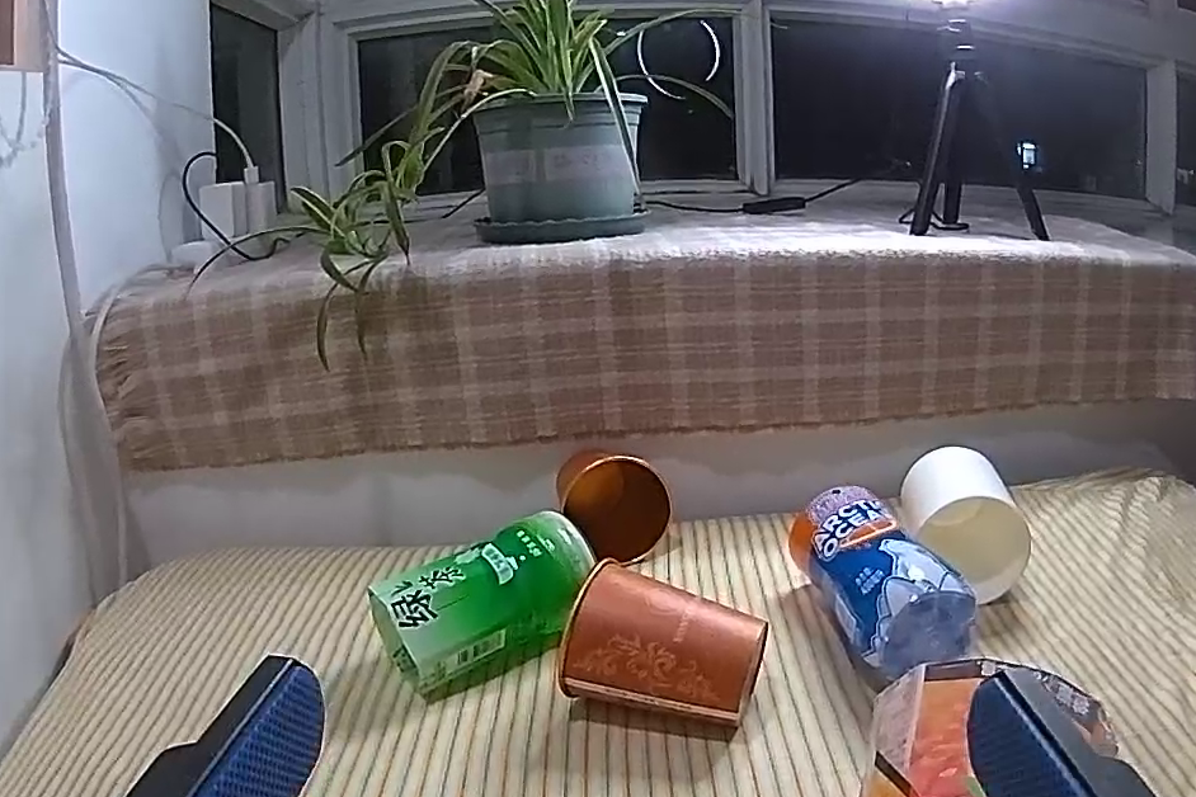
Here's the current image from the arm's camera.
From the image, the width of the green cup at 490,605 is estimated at 6.5 centimetres.
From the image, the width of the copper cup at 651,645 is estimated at 5.6 centimetres.
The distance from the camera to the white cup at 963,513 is 41.5 centimetres.
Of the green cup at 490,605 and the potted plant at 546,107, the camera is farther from the potted plant.
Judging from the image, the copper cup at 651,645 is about 8.6 centimetres long.
